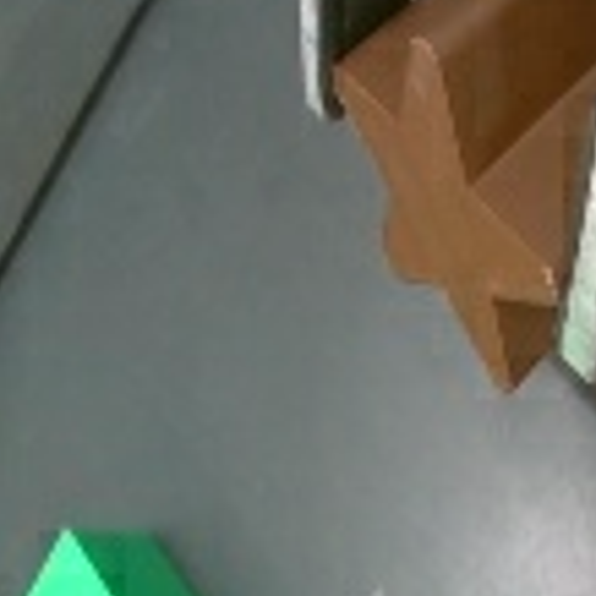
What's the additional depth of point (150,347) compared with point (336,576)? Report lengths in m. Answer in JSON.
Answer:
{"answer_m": 0.063}
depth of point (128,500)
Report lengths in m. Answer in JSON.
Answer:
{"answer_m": 0.393}
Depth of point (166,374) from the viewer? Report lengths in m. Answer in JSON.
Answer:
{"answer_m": 0.393}
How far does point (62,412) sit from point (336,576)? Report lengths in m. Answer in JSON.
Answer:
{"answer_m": 0.155}
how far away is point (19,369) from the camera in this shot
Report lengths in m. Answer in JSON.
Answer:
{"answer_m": 0.437}
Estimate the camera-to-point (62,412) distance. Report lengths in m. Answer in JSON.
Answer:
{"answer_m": 0.420}
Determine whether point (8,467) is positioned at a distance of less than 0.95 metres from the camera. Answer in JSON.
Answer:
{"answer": true}
